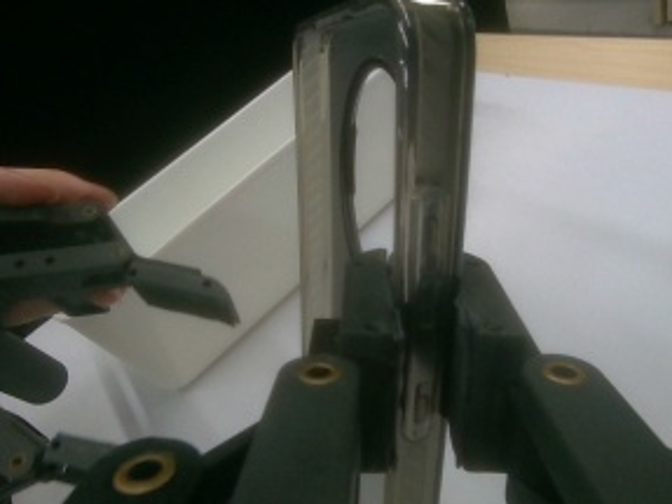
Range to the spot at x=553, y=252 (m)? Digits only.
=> 0.287
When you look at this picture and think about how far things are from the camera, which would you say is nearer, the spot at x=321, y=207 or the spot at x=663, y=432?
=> spot at x=321, y=207
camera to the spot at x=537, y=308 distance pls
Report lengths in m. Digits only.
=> 0.267
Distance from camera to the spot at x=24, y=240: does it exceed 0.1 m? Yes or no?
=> yes
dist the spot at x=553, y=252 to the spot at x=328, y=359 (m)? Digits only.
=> 0.251
